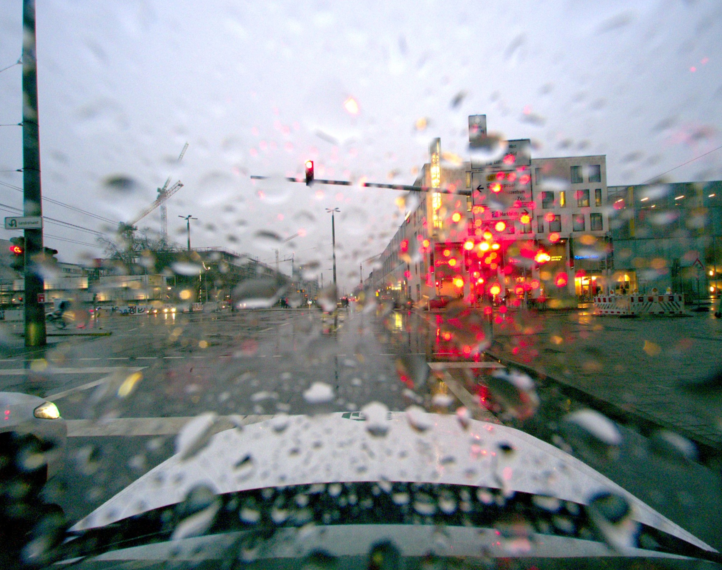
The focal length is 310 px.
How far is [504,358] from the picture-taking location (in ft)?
23.2

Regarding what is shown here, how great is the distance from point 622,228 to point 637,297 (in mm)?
43316

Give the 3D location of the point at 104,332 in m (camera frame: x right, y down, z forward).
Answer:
(-10.92, 2.00, 13.04)

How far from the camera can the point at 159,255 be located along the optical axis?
256ft

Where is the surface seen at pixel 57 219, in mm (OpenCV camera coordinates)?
(-10337, -2190, 10574)

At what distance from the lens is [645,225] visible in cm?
4728

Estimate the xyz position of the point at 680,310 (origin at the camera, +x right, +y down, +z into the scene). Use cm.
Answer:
(1517, 119, 1435)

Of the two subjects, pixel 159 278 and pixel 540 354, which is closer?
pixel 540 354

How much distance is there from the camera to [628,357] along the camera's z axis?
21.0 ft

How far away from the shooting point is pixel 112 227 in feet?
37.8

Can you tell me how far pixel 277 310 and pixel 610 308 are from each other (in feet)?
110

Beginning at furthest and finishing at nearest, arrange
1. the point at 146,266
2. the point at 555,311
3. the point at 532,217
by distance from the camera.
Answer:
the point at 146,266, the point at 555,311, the point at 532,217

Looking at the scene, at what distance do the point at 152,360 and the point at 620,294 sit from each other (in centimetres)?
1978

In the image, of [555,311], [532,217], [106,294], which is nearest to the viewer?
[532,217]

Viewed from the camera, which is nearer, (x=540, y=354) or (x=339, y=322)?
(x=540, y=354)

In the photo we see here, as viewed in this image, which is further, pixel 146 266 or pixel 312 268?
pixel 146 266

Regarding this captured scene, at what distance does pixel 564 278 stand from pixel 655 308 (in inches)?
1471

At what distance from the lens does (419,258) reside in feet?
168

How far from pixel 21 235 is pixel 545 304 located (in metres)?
28.9

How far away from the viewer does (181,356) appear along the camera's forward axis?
316 inches

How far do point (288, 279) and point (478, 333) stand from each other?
31.0 m

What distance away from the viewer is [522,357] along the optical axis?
22.5 feet

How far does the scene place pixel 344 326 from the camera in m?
18.9
